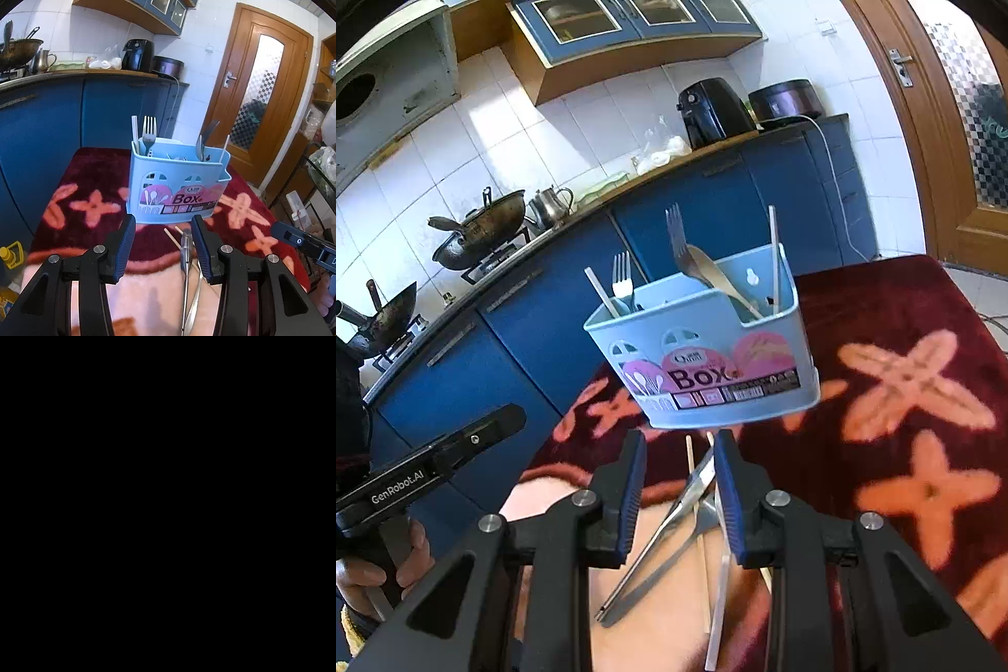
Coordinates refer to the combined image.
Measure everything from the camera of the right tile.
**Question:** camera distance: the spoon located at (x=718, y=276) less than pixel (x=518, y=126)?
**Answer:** yes

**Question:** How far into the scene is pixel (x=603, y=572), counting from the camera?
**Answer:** about 20.7cm

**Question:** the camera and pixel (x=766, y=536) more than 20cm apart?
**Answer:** no

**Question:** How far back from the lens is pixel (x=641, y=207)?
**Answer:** about 74.6cm

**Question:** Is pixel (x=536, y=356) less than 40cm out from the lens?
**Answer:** no

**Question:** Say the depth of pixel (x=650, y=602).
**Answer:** about 17.1cm

